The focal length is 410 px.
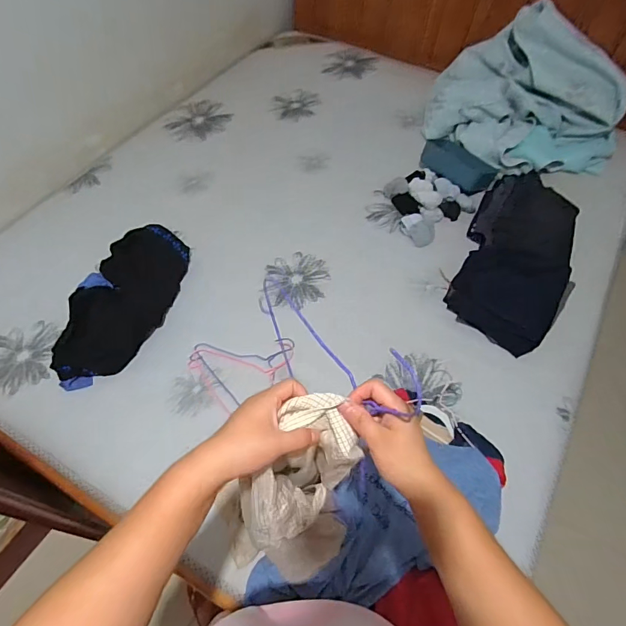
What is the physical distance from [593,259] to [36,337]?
165.9 cm

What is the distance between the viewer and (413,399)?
3.126 feet

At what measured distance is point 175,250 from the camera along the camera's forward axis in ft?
3.947

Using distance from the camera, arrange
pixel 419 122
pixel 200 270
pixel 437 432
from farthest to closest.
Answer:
pixel 419 122
pixel 200 270
pixel 437 432

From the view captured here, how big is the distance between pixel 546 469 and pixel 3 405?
1378mm

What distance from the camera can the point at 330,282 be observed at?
1.257m

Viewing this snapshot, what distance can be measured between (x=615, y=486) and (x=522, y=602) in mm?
1439

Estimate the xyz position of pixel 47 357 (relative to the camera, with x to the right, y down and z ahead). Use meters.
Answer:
(-0.703, 0.122, 1.068)

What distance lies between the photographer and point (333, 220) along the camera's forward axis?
4.612 ft

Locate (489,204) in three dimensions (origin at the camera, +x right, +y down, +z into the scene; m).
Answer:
(0.570, -0.340, 1.369)

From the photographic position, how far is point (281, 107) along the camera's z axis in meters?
1.773

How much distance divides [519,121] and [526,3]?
1.441 ft

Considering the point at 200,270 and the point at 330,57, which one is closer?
the point at 200,270

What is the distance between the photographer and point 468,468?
82.2 centimetres

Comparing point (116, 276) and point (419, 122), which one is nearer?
point (116, 276)

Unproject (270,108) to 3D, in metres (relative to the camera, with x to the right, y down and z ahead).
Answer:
(-0.175, -0.826, 1.772)

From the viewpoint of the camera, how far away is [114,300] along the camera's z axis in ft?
3.556

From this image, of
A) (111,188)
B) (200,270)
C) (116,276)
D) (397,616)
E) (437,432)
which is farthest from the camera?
(111,188)

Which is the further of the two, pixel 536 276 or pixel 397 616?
pixel 536 276

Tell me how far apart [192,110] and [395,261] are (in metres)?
1.061

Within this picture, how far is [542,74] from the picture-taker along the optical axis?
1.594 m

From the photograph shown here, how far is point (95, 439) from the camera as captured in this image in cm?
102.9

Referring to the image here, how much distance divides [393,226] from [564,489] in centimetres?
116.3
